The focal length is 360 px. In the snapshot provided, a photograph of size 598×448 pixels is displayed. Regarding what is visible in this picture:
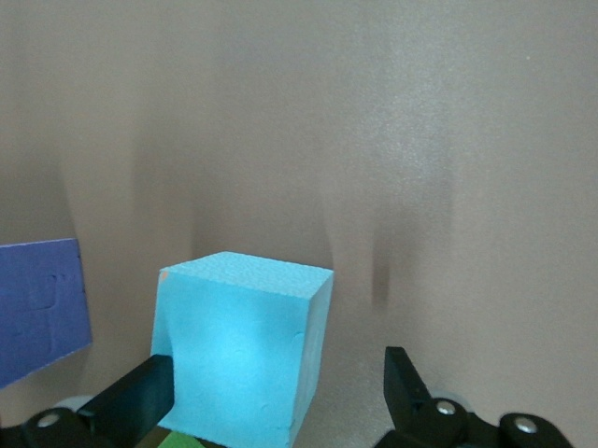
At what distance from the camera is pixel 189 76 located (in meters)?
0.191

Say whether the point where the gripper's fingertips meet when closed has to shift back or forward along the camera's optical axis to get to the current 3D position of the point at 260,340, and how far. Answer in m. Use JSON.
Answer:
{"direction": "back", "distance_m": 0.035}

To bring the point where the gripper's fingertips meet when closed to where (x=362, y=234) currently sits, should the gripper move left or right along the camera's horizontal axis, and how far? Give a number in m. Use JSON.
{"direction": "right", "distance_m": 0.040}

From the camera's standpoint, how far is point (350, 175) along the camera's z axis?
181 millimetres

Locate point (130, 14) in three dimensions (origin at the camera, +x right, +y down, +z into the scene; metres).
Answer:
(-0.093, -0.116, 0.194)

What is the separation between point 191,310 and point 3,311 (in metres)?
0.096

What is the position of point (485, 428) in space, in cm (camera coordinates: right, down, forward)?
(5.2, 5.8, 10.3)

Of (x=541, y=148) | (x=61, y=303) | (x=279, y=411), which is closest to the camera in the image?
(x=279, y=411)

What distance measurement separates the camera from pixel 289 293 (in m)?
0.130

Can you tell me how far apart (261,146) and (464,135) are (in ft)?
0.327

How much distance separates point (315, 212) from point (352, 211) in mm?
19

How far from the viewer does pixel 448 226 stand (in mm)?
175

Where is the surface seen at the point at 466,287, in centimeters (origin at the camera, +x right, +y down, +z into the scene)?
(8.0, 2.9, 17.5)

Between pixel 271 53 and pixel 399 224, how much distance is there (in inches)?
4.25

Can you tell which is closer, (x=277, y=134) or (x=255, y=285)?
(x=255, y=285)

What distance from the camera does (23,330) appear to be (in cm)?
16.8

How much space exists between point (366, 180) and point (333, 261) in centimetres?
4.4

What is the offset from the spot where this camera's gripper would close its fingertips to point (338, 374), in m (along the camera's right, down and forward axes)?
(0.029, 0.014, 0.023)

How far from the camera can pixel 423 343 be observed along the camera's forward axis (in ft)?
0.589

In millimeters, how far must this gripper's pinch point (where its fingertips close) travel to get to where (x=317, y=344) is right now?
19

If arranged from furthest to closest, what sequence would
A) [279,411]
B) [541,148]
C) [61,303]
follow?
1. [61,303]
2. [541,148]
3. [279,411]

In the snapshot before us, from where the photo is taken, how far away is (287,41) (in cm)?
18.2

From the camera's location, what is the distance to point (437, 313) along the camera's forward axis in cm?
17.8

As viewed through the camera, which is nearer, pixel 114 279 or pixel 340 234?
pixel 340 234

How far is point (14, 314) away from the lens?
0.165m

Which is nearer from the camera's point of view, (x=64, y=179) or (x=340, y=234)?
(x=340, y=234)
